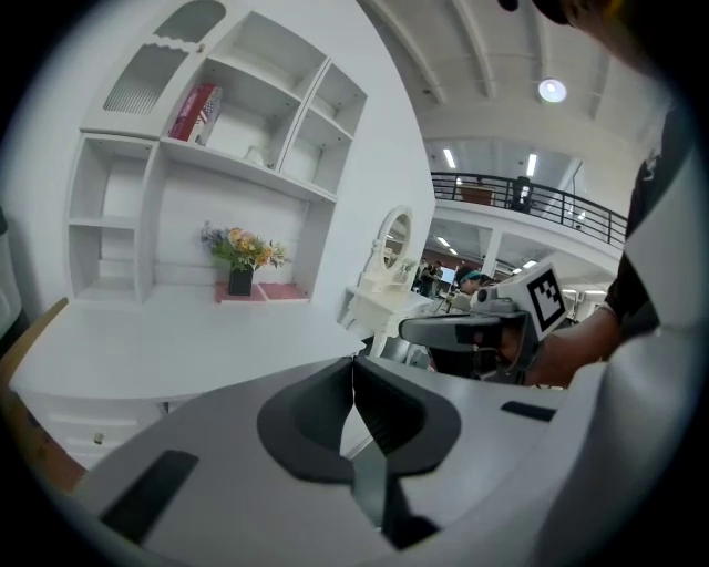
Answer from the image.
depth reading for the surface at column 397, row 328	126.5 cm
the surface at column 338, row 155 observed depth	72.4 cm
camera-to-surface at column 314, row 292 distance	83.1 cm
depth at the surface at column 226, row 240	58.4 cm
closer one (the surface at column 254, row 249, the surface at column 476, row 370)	the surface at column 476, row 370
the surface at column 226, row 240 / the surface at column 314, row 292 distance	46.7 cm
measured depth of the surface at column 447, row 193	396.4 cm
